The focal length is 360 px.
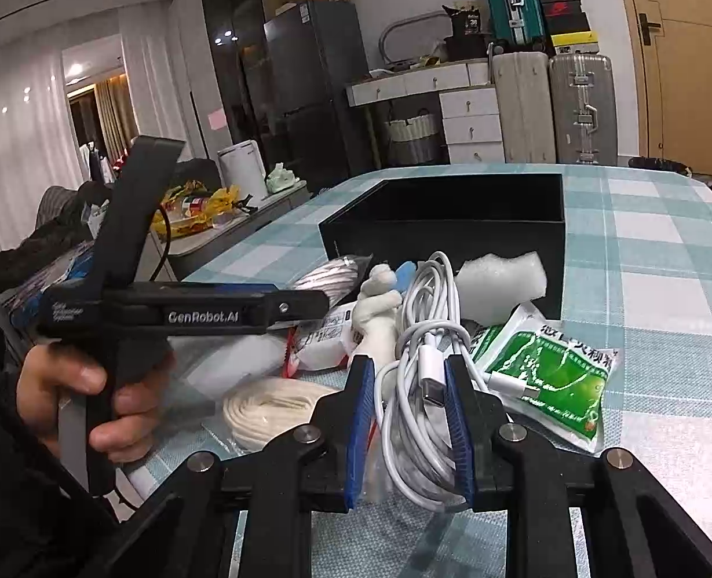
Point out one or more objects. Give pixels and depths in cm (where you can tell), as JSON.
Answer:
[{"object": "coiled white cable", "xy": [426, 336]}, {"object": "cream rope coil", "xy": [275, 406]}, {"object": "green packet", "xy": [553, 377], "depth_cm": 15.3}]

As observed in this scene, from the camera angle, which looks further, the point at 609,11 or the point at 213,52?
the point at 213,52

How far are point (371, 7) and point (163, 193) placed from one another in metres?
2.780

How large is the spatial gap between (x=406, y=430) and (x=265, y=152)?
318.3cm

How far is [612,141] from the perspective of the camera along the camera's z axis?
1.370m

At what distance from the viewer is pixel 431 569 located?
0.110 meters

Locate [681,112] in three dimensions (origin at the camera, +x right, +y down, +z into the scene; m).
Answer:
(1.976, -1.120, 1.291)

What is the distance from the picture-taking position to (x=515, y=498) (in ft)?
0.191

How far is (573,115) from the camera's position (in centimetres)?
141.9

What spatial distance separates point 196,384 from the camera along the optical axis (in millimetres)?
255

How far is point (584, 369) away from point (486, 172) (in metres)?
0.495

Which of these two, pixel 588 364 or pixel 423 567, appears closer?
pixel 423 567

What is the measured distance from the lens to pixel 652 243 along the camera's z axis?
0.841 ft

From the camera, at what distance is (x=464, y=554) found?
0.365ft

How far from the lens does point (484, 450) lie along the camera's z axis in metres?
0.073

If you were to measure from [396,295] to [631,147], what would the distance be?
7.967ft

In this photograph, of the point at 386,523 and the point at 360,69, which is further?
the point at 360,69

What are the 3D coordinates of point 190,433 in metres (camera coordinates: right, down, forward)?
(-0.116, 0.097, 0.210)
